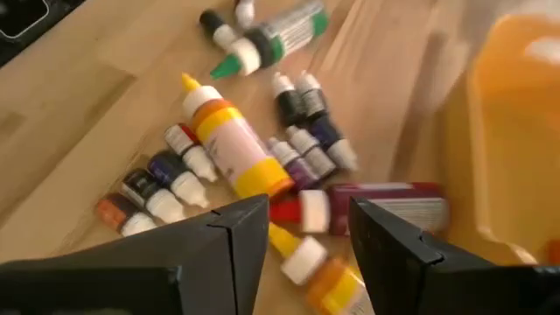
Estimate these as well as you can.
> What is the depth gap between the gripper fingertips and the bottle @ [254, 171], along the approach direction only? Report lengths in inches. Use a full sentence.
Depth-wise, along the approach, the bottle @ [254, 171] lies in front of the fingers by 2.7 inches.
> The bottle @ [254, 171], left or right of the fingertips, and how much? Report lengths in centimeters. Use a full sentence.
The lateral offset of the bottle @ [254, 171] from the gripper fingertips is 3.1 centimeters left.
